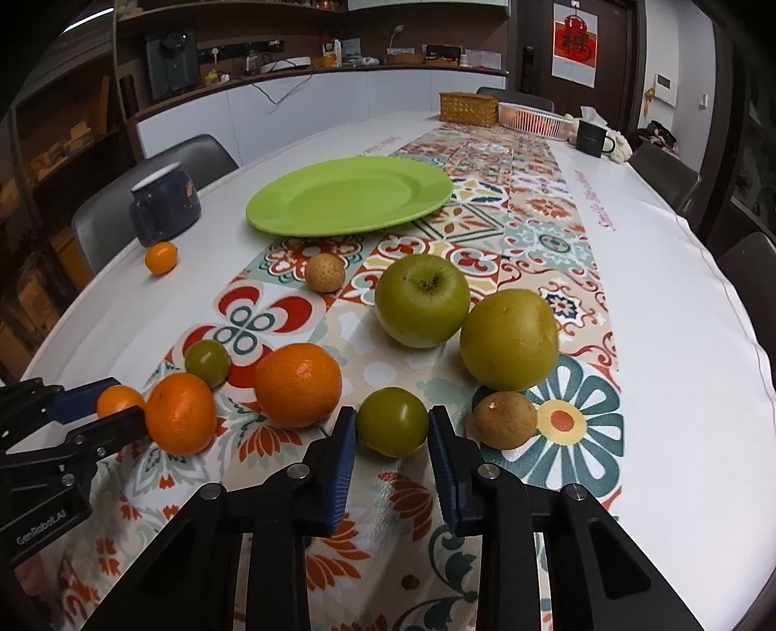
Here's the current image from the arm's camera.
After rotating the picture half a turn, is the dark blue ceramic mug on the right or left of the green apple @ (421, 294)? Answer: Right.
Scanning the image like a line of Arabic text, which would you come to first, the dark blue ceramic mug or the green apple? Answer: The green apple.
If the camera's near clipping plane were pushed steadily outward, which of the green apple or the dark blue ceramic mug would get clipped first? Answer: The green apple.
